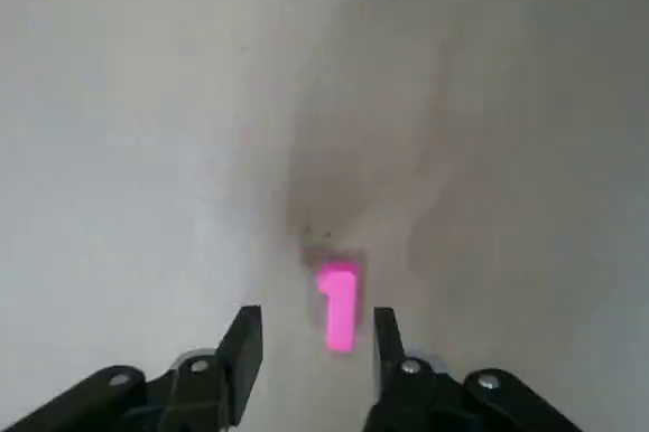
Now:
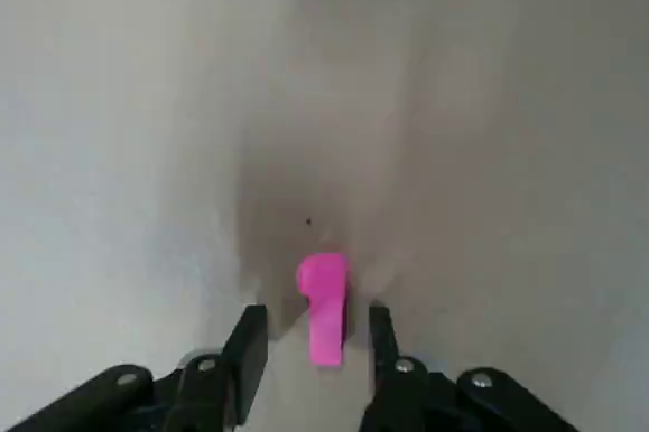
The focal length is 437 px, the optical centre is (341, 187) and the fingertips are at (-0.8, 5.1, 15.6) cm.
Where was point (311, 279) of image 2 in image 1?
[329, 280]
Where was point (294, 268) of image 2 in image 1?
[314, 271]
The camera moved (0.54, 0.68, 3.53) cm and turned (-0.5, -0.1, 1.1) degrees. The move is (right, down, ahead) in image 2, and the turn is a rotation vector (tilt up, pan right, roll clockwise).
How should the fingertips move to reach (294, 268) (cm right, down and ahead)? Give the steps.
Match in image 1: (314, 271)
Lens distortion: small
With the camera's turn undone = (314, 271) rotated by (0.5, 0.1, -1.1) degrees = (316, 268)
Shift in x = 316 - 294 = 22 px
Pixels from centre = 316 - 341 = -25 px
Depth = (focal length · move right - pixels from centre · move ahead) / shift = (437 · 0.54 - (-25) · 3.53) / 22 = (235.98 - (-88.25)) / 22 = 324.23 / 22 = 14.7 cm
Right of the camera = (x - centre x) · depth / focal length = (294 - 341) · 14.7 / 437 = -1.6 cm
Down from the camera = (y - centre y) · depth / focal length = (268 - 187) · 14.7 / 437 = 2.7 cm
From the fingertips = (right, down, depth) - fingertips = (-1.6, 2.7, 14.7) - (-0.8, 5.1, 15.6) = (-0.8, -2.4, -0.9) cm
Would the fingertips close on that exact spot? no
